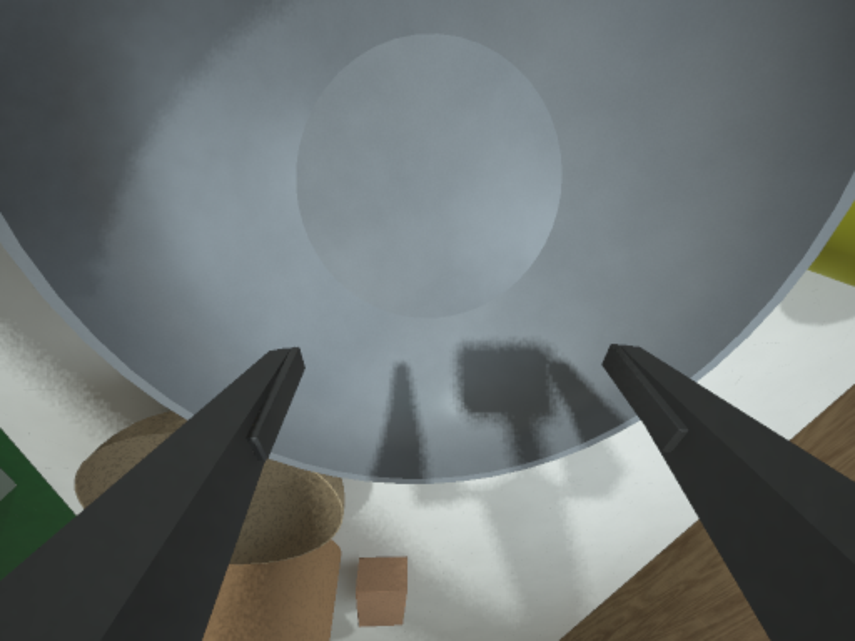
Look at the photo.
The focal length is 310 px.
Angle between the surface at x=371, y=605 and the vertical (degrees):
90
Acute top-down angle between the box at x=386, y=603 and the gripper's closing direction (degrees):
86
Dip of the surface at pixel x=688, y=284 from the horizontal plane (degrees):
60
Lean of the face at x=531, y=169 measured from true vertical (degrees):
90
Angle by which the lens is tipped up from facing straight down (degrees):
32
